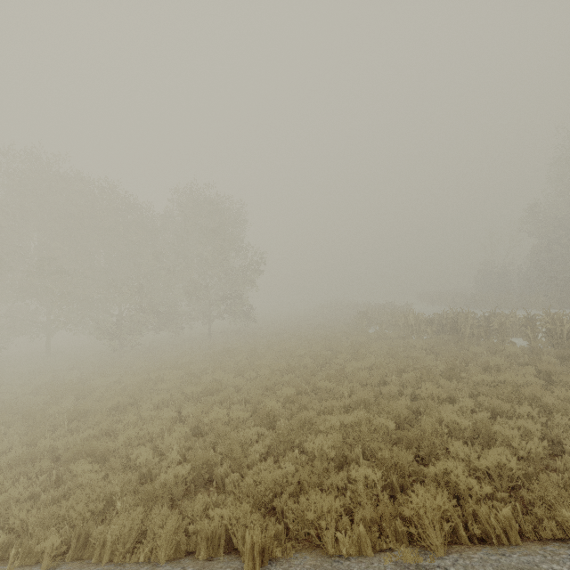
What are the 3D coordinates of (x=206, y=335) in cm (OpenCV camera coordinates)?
(-781, 499, 2823)

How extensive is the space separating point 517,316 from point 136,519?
66.6 ft

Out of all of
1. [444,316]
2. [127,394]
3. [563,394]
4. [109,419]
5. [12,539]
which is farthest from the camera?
[444,316]

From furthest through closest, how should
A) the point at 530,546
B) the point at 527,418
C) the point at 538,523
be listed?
the point at 527,418
the point at 538,523
the point at 530,546

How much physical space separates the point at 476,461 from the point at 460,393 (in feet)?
14.1

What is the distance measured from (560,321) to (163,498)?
16.3 m

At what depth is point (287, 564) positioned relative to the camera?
360 cm

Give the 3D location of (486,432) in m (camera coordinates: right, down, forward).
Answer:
(4.30, 3.14, 6.08)

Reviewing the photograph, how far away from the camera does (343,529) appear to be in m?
4.15

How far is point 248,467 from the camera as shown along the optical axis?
615 centimetres

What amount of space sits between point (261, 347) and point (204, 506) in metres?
14.6

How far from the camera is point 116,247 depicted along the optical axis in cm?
2228

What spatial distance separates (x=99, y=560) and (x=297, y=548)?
9.47 feet

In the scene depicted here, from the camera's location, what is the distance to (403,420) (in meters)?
7.36

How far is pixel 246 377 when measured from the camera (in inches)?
496

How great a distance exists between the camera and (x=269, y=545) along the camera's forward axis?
3732 mm

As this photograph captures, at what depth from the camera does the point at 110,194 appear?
20.5 meters

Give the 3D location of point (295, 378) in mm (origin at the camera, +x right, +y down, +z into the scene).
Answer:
(439, 3988, 12211)

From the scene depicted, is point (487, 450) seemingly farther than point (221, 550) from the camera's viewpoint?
Yes

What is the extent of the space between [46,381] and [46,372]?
2756 mm

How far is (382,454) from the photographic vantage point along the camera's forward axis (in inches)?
211

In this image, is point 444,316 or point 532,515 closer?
point 532,515

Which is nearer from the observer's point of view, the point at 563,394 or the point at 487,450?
the point at 487,450
